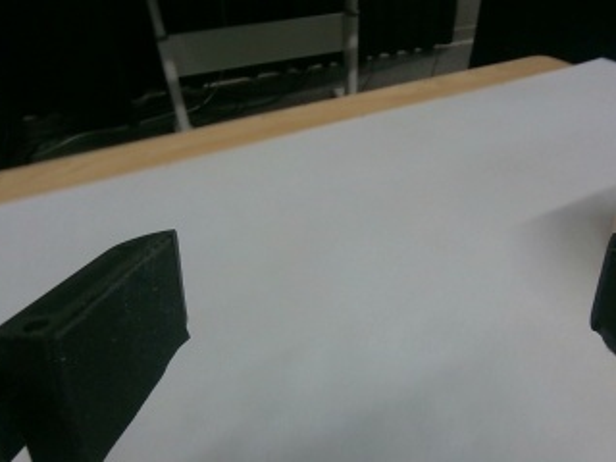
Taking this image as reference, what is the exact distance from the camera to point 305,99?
2069mm

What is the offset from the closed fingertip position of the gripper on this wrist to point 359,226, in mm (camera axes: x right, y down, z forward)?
(17, -11, 189)

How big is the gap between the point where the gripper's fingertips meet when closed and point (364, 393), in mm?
117

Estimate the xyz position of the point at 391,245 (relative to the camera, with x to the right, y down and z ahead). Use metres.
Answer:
(0.058, 0.010, 0.283)

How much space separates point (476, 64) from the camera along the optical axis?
146.8cm

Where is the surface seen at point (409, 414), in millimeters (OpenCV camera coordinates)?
(48, 87, 193)

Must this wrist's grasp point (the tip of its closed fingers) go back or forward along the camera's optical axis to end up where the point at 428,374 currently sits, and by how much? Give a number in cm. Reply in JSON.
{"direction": "forward", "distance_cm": 9.6}

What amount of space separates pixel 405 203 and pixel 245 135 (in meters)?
0.207

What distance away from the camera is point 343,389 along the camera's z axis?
0.674 feet

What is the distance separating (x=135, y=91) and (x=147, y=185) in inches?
58.22

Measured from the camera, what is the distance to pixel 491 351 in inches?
8.46

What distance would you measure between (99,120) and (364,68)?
1.431 metres

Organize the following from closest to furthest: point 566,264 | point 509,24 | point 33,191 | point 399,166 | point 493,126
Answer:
point 566,264 < point 399,166 < point 33,191 < point 493,126 < point 509,24

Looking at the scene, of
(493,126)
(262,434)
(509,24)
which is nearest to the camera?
(262,434)

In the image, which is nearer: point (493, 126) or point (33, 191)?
point (33, 191)

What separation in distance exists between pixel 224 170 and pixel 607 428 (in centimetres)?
31.7

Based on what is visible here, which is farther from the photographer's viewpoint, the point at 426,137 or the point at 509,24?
the point at 509,24

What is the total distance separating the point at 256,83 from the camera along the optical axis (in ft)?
7.327

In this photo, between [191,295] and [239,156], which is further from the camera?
[239,156]

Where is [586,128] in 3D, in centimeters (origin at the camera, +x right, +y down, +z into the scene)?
(28.6, -10.6, 40.1)

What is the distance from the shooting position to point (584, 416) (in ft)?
0.602

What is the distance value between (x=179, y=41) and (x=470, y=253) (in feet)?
5.185

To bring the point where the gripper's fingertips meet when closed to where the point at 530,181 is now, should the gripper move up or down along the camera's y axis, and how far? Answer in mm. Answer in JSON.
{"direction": "up", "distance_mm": 49}

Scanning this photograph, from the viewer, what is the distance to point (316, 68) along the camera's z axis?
2.348 m

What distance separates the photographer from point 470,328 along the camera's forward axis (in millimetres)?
227

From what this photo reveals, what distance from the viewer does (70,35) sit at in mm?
1426

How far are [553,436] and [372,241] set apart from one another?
0.505 ft
